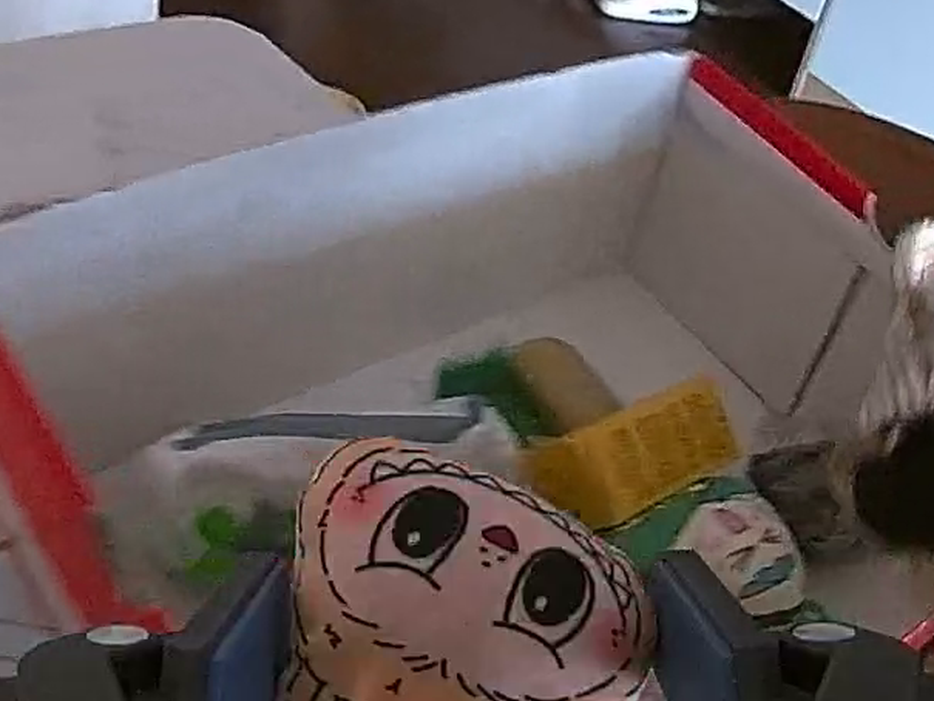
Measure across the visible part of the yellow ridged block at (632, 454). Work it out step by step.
Real span ~ 3.0 cm
Edge pixels: (615, 415), (653, 503)
Span in the image = sqrt((653 - 615)**2 + (503 - 415)**2) = 96 px
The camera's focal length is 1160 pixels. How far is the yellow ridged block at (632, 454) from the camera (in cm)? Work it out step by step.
Distance = focal length * real span / span in the image = 1160 * 3.0 / 96 = 36.2 cm
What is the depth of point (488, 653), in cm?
13.4
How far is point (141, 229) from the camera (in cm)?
30.9
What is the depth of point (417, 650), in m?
0.134
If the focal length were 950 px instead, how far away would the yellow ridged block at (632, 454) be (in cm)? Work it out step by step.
Distance = focal length * real span / span in the image = 950 * 3.0 / 96 = 29.7 cm
